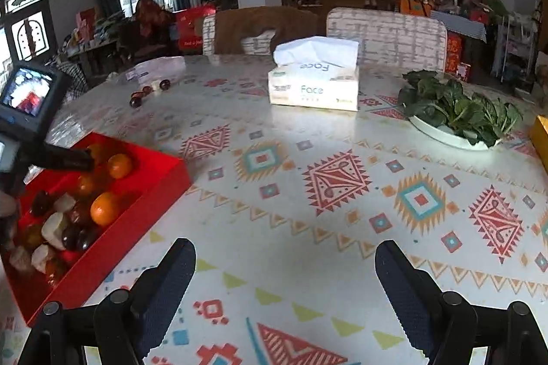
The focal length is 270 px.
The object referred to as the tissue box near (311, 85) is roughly 0.136 metres long.
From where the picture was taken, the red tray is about 0.247 metres away.
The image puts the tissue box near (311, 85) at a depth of 0.383 metres.
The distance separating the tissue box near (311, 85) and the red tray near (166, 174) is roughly 0.246 metres.
